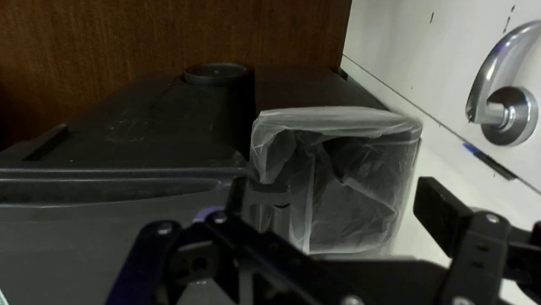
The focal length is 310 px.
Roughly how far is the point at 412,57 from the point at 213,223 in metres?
0.796

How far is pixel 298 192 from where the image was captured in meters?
0.896

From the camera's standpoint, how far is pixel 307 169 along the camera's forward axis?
3.200 ft

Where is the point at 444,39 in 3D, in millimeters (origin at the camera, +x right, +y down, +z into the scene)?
(355, -237, 643)

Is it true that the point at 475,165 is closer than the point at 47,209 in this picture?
No

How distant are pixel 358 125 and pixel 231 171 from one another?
308 mm

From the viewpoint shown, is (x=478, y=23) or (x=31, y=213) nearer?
(x=31, y=213)

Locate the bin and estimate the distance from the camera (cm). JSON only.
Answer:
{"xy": [122, 127], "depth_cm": 72.3}

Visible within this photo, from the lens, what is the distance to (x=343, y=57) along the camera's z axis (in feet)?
4.519

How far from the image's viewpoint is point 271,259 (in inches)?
3.39

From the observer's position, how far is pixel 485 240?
3.75 inches

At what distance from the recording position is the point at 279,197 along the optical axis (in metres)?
0.493

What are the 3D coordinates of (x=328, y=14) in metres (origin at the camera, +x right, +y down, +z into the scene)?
(0.233, -0.593, 1.317)

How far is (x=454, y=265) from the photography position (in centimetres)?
8.4

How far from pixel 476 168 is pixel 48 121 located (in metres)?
1.781

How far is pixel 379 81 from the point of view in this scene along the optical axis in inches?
37.76

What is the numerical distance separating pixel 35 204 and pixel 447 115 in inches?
28.46
